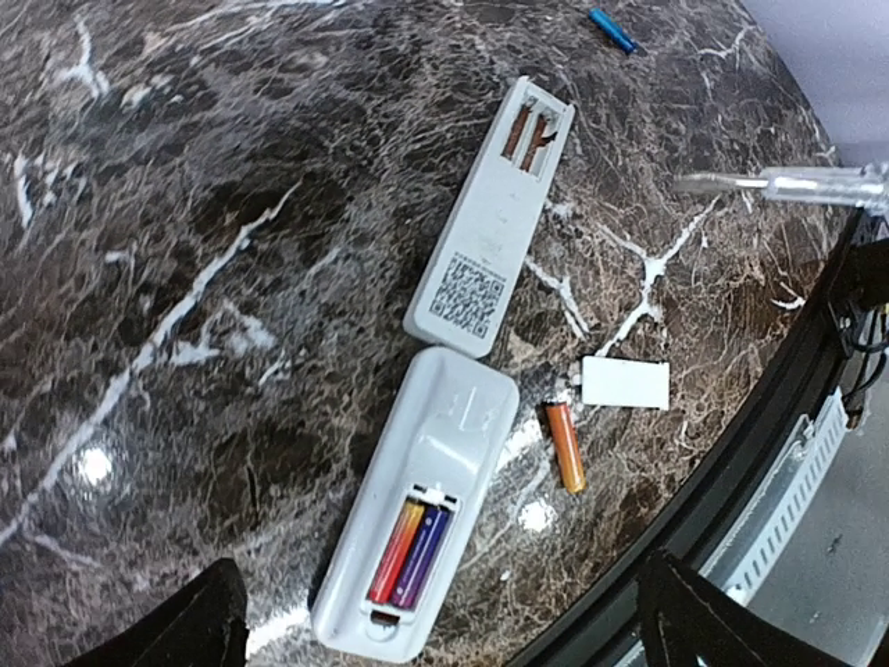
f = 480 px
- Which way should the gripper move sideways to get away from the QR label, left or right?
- Left.
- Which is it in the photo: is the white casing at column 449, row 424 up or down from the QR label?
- Down.
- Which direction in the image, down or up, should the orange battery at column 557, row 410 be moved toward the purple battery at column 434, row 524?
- Down.
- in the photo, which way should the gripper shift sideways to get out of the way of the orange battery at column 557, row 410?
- Left.
